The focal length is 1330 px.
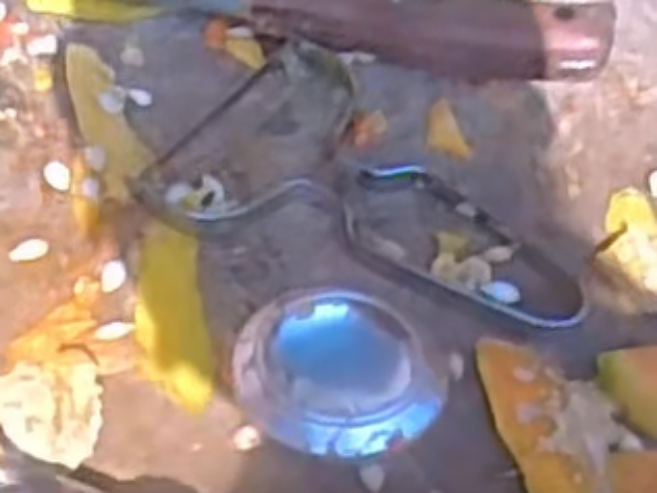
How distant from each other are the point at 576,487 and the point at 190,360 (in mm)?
120

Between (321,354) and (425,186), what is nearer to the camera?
(321,354)

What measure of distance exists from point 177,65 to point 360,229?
10.1 cm

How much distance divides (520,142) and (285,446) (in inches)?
6.12

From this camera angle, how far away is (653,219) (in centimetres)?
45.4

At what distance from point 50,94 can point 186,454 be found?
156 millimetres

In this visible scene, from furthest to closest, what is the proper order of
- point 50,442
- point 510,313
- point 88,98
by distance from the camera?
point 88,98
point 510,313
point 50,442

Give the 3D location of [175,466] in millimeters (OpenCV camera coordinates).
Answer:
(-44, 64, 381)

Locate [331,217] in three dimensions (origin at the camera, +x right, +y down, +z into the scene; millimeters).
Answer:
(1, -10, 439)

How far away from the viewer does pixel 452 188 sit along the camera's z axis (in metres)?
0.452

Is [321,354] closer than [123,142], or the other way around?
[321,354]

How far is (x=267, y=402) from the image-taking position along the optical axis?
38.7cm

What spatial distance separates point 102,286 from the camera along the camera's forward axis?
419mm

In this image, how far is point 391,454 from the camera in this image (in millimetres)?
386

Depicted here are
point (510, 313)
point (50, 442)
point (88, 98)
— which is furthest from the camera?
point (88, 98)

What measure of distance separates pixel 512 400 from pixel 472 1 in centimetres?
15.1

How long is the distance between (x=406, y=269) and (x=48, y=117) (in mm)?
138

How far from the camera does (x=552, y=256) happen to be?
0.439 meters

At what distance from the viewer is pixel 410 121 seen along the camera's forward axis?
477 millimetres

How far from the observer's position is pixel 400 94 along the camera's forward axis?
0.486 metres

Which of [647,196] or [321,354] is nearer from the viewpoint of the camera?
[321,354]

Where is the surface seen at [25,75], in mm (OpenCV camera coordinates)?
(-109, -61, 478)

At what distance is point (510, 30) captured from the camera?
46.6 cm
